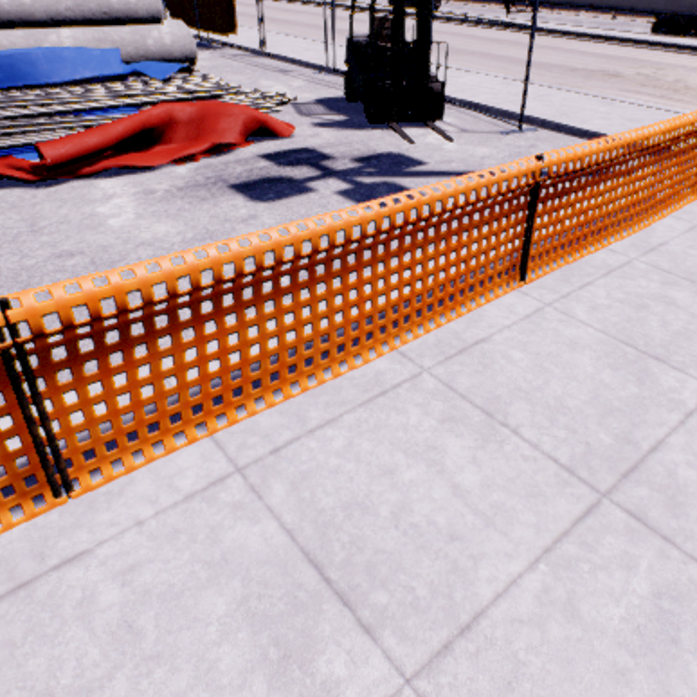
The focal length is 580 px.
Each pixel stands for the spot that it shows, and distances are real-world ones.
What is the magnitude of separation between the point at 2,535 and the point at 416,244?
2.49m

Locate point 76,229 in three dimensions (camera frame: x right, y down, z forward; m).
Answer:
(-2.58, -1.18, 5.74)

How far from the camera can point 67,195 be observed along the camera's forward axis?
6.51 m

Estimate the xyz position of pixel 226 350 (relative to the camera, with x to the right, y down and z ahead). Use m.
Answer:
(-0.61, -0.01, 3.04)

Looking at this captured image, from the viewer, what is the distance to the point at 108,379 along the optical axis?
2745 mm

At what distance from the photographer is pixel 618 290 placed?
4.31 meters

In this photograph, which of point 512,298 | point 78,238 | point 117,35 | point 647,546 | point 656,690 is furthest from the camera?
point 117,35

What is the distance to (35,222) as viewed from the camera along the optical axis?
19.3 feet

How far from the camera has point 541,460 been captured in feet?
9.66

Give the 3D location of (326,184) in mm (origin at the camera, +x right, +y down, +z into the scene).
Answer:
(-242, -1985, 6770)

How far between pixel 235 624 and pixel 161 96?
907 cm

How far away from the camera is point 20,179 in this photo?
6.65m

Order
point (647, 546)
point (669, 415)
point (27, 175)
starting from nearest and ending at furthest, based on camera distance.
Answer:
point (647, 546)
point (669, 415)
point (27, 175)

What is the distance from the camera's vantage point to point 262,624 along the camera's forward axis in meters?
2.36

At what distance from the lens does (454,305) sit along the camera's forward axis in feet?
13.2

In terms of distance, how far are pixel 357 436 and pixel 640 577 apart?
1451 mm

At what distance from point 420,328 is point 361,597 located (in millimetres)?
1944

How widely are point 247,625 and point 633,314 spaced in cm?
323

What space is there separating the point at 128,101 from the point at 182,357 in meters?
7.63

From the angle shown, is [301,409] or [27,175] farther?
[27,175]

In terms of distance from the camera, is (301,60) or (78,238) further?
(301,60)

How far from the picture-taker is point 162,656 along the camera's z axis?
2.29 meters

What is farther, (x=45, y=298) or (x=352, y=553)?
(x=45, y=298)
